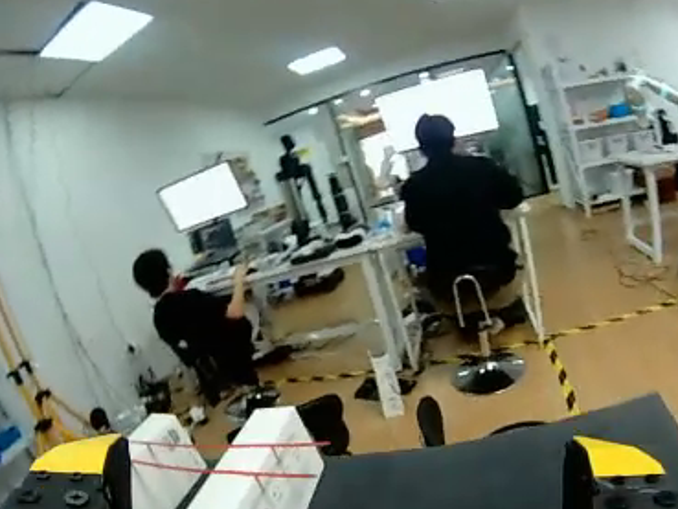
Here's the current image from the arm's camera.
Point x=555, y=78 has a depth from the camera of 335.6 centimeters.
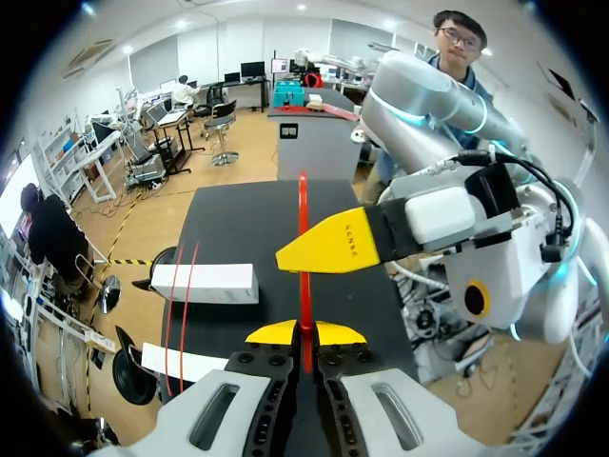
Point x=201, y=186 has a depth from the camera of 202.3 centimeters.
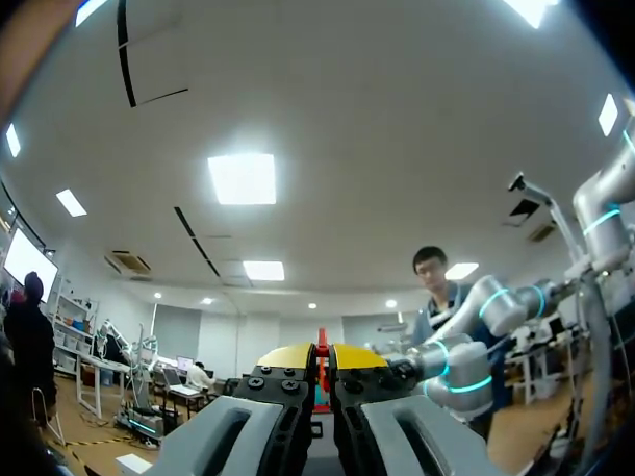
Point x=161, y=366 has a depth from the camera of 386.0 centimeters.
